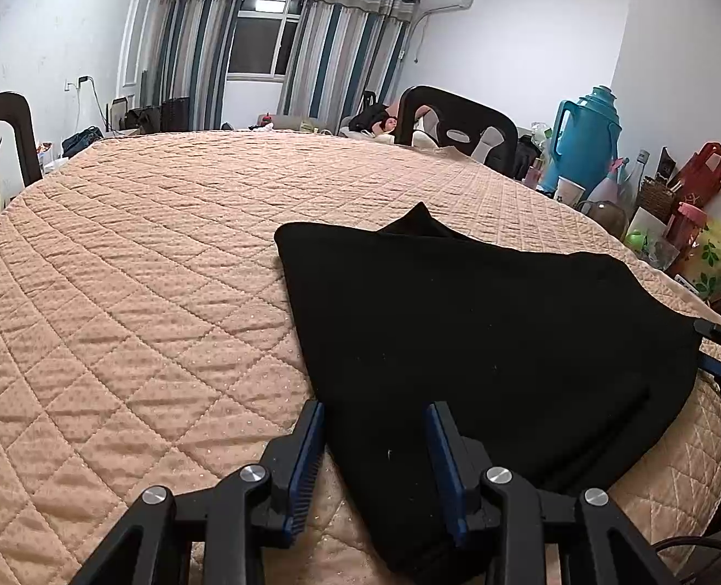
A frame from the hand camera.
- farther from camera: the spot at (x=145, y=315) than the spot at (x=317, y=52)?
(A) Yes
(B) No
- B
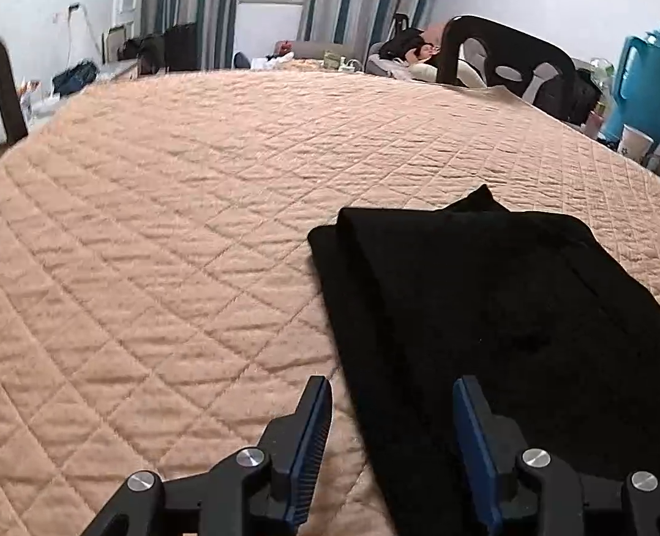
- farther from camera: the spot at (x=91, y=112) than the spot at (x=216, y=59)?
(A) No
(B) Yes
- A
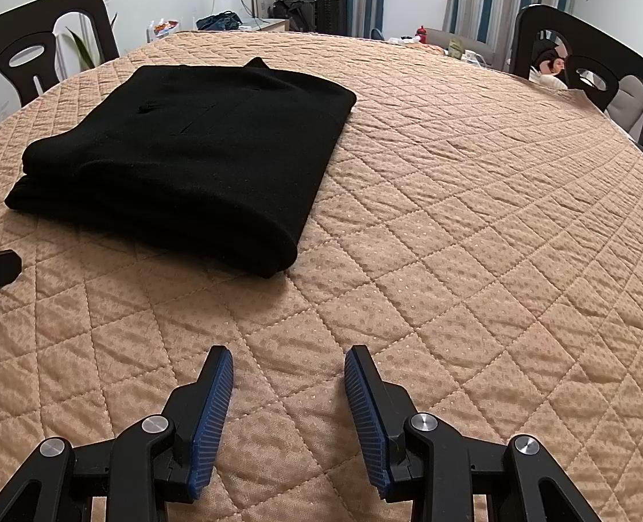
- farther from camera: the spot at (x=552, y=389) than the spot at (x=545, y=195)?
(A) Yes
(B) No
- B
